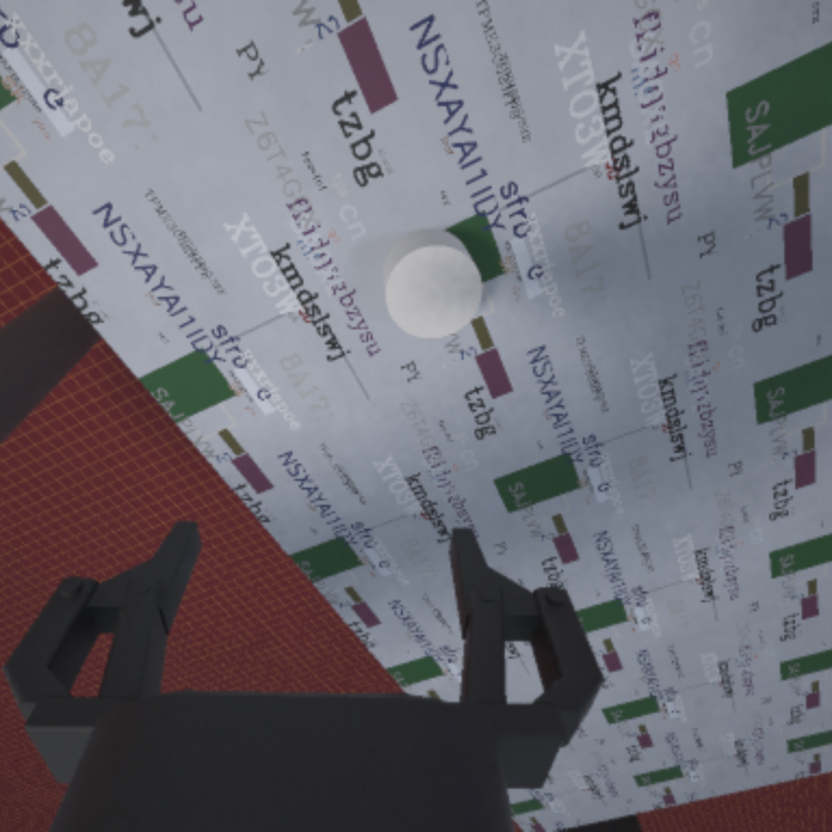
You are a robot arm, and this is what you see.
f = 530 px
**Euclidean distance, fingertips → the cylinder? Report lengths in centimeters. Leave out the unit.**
21.0

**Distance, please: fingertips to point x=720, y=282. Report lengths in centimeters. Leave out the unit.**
35.1

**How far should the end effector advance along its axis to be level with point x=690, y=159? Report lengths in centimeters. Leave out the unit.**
24.6

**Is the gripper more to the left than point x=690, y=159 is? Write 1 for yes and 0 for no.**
1

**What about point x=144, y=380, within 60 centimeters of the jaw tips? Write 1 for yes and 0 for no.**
1

